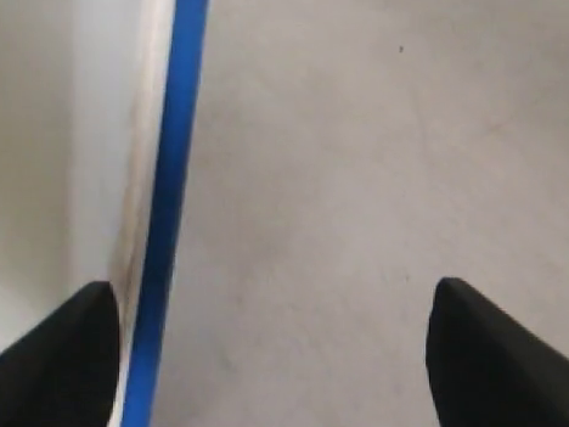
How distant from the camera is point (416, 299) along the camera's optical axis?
11.2cm

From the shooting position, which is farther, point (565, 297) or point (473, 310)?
point (565, 297)

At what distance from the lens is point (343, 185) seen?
20.4 cm

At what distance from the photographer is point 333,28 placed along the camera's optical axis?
9.28 inches

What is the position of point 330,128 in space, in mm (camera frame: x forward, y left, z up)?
(216, -17, 31)

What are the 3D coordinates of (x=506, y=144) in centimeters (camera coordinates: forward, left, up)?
(18.9, -7.0, 2.2)

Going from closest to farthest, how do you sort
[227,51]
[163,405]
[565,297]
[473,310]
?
[473,310] < [565,297] < [163,405] < [227,51]

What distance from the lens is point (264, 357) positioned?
18.9 centimetres

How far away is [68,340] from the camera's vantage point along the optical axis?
0.304ft

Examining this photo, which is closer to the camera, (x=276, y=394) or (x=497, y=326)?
(x=497, y=326)

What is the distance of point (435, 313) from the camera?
0.346 feet

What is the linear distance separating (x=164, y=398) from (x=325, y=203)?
80 millimetres

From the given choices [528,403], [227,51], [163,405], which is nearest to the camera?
[528,403]

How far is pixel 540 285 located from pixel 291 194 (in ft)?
0.27

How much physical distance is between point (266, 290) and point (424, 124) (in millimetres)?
77

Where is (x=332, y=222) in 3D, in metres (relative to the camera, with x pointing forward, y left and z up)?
(0.200, -0.016, -0.003)

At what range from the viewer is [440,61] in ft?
0.69

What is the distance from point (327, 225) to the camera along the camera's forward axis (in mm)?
200

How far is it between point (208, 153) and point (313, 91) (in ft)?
0.15

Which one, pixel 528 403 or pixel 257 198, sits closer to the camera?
pixel 528 403

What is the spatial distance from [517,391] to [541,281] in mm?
97

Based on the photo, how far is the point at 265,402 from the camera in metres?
0.18

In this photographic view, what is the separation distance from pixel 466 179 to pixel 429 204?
1.4 cm
